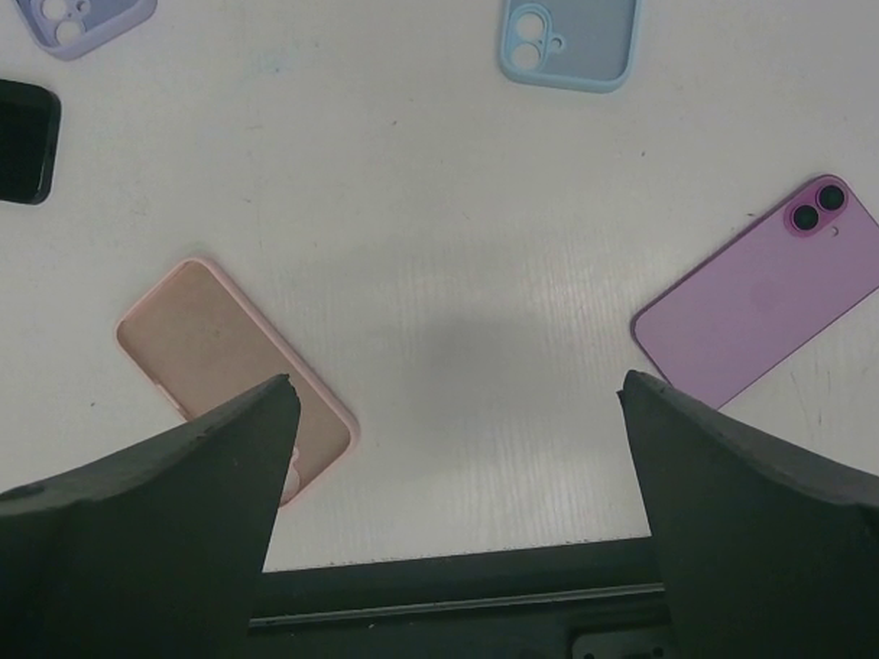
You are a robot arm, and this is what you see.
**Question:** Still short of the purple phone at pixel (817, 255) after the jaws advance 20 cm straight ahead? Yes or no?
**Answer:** no

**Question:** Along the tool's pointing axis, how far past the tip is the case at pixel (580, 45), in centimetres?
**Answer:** 25 cm

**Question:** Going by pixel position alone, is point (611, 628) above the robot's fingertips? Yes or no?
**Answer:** no

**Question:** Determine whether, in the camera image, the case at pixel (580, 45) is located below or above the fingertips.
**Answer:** above

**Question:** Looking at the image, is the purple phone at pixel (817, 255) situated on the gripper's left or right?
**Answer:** right

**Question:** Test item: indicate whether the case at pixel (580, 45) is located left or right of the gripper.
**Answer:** right

